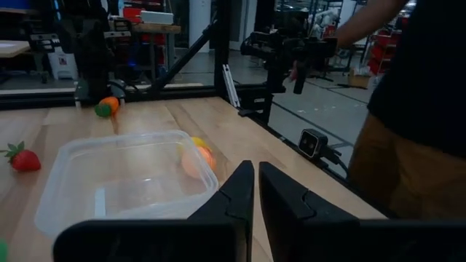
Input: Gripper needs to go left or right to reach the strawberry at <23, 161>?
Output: Left.
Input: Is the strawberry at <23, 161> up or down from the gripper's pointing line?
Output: Down.
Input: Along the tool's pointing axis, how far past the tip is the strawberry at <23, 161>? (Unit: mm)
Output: 226 millimetres.
